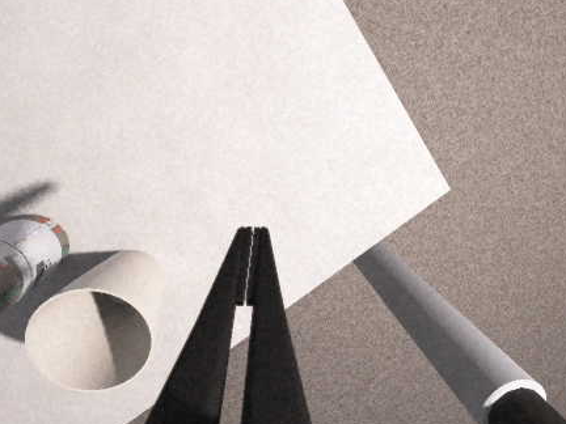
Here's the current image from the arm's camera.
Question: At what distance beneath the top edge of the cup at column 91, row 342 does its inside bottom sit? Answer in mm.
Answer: 91

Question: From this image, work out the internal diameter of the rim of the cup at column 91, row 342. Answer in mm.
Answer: 77

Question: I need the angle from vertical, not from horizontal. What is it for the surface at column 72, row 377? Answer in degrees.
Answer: 5

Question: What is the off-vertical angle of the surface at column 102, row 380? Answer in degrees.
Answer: 5

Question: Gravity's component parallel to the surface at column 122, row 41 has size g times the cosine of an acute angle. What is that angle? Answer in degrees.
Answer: 90

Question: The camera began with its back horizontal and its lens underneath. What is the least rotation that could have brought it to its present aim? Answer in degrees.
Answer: 18

